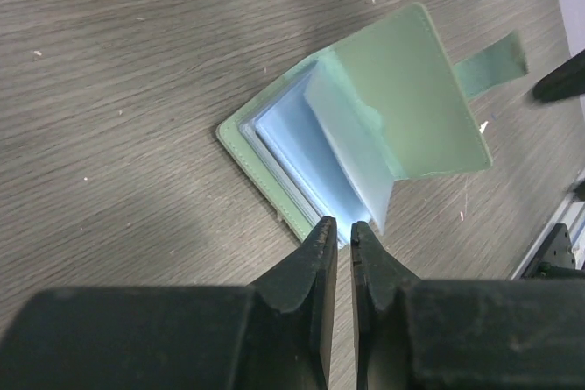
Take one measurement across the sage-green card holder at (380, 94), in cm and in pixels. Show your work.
True size: about 10.3 cm
Edges: (340, 40), (420, 177)
Apparent size = sqrt((420 - 340)^2 + (177 - 40)^2) = 159 px
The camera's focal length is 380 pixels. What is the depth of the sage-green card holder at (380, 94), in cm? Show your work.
Distance from the camera = focal length * true size / apparent size = 380 * 10.3 / 159 = 24.6 cm
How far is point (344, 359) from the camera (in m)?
0.247
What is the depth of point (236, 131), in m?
0.200
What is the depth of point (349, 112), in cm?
24.1
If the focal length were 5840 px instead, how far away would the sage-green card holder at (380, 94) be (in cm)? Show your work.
Distance from the camera = focal length * true size / apparent size = 5840 * 10.3 / 159 = 378.3 cm
